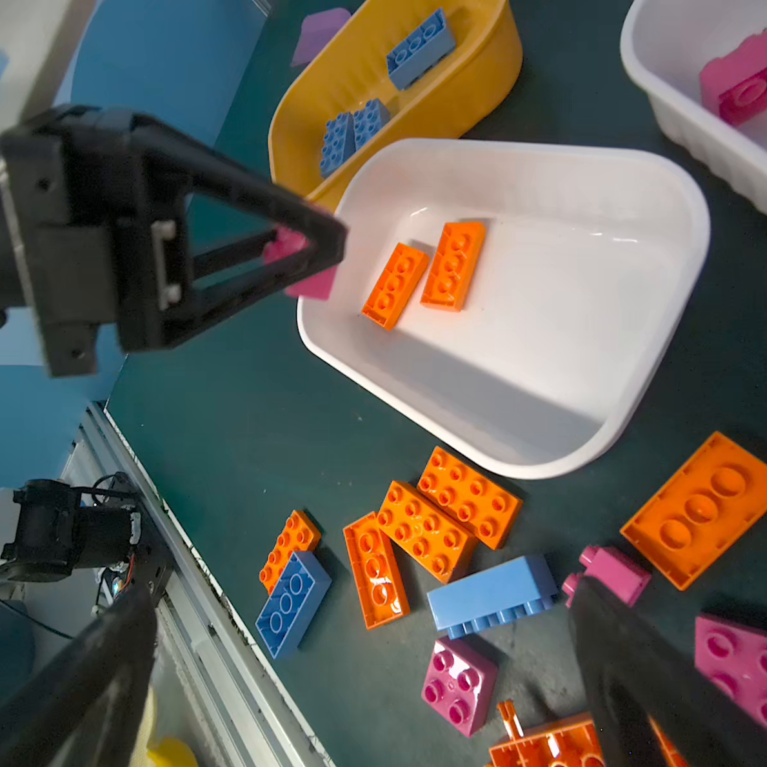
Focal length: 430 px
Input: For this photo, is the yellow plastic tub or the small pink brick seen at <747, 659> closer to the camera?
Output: The small pink brick is in front.
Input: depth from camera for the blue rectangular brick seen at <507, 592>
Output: I'd estimate 9.0 inches.
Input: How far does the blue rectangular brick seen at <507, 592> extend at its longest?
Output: About 2.7 inches, I think.
